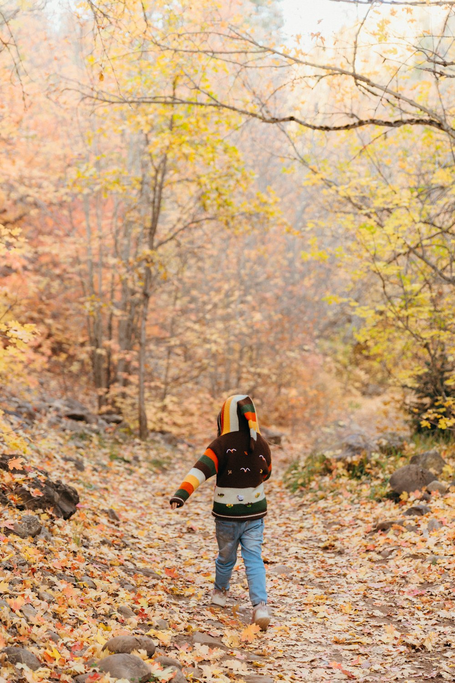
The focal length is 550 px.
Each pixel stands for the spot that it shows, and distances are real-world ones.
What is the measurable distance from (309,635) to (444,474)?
4.30 meters

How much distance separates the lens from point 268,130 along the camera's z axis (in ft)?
69.4

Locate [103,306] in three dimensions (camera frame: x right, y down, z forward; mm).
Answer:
(-2971, -831, 13062)

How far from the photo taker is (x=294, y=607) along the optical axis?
523 centimetres

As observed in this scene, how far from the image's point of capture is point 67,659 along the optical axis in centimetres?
326

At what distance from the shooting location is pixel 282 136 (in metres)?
20.0

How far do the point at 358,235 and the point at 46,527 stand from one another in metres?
6.96

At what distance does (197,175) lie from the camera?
11977 mm

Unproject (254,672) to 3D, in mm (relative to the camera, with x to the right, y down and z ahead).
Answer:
(188, 2290, 3791)

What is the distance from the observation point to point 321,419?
59.6 feet

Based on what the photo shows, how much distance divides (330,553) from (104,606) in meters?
3.57

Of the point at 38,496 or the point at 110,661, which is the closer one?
the point at 110,661

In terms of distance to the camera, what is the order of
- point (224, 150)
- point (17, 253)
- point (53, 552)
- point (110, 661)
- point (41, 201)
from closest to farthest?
point (110, 661), point (53, 552), point (17, 253), point (224, 150), point (41, 201)

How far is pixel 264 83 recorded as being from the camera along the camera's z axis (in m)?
11.2

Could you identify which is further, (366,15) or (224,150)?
(224,150)

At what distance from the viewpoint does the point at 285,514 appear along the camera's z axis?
889 centimetres

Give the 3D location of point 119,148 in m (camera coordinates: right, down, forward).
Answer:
(-3.17, -5.68, 16.09)

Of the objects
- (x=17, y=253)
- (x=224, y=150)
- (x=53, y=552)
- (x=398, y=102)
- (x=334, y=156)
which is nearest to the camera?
(x=53, y=552)

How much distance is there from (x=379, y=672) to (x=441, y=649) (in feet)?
1.92

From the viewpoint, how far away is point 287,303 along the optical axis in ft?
68.8

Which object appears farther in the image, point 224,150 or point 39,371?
point 39,371

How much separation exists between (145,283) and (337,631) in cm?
944

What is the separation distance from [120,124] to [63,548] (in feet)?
28.3
